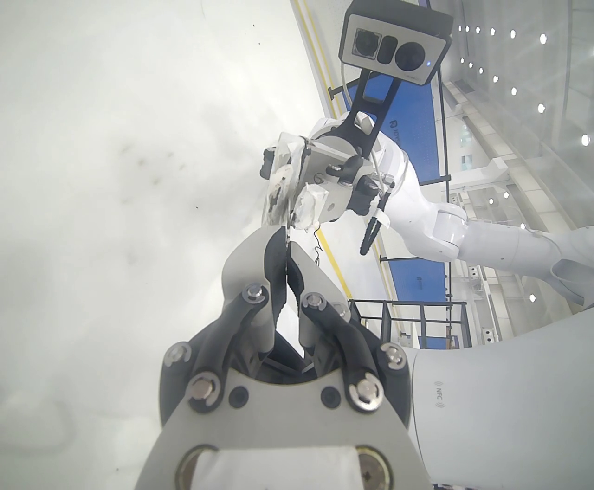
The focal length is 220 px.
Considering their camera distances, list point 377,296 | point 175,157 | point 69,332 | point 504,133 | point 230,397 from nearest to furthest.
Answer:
1. point 230,397
2. point 69,332
3. point 175,157
4. point 377,296
5. point 504,133

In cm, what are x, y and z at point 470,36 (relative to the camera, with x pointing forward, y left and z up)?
(446.8, -414.8, 472.9)

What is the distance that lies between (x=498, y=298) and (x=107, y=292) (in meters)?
6.73

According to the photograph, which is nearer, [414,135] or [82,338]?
[82,338]

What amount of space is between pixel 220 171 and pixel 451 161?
658.7cm

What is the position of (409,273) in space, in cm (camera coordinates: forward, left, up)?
(399.1, -219.9, -51.6)

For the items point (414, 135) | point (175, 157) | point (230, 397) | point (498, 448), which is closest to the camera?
point (230, 397)

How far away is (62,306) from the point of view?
0.411ft

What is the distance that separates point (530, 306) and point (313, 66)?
6.16 metres

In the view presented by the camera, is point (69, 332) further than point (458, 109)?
No

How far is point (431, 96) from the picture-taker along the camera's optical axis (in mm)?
2232

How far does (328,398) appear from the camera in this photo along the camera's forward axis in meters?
0.06

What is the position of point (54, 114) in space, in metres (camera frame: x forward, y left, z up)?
(0.125, 0.146, 0.081)

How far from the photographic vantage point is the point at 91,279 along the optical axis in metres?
0.14

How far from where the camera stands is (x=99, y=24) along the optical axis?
14.5 cm

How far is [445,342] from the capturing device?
4.85m

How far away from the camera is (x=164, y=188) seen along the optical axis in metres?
0.19

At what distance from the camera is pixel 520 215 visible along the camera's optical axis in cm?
445.1

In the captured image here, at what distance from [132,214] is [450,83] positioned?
7.53 meters

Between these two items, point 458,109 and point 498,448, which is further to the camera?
point 458,109

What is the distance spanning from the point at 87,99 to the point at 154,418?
0.790 feet

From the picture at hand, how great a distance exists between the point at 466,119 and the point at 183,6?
22.755 feet

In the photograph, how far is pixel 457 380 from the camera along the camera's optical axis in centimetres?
33.7
